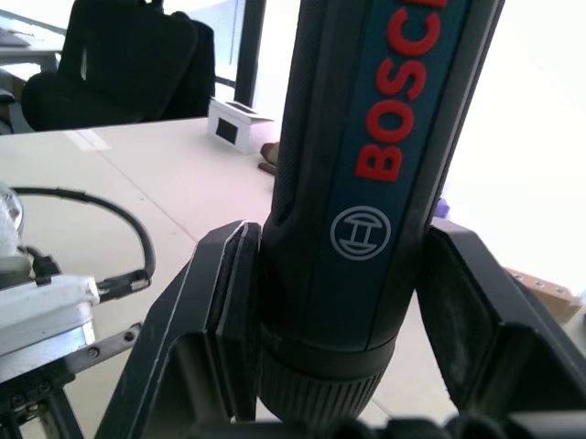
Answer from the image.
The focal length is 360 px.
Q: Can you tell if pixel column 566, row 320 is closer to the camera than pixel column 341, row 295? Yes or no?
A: No.
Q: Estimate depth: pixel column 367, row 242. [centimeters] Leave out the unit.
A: 6.9
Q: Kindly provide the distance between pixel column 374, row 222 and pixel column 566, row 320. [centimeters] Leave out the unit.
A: 57.1
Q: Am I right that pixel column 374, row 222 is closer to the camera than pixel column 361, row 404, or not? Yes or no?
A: Yes.
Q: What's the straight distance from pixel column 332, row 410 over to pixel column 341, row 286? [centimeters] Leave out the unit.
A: 3.5
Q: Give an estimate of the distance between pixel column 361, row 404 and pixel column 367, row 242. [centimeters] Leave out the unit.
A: 4.7
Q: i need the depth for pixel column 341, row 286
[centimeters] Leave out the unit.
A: 7.3
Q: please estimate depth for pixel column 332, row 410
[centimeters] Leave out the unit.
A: 8.6
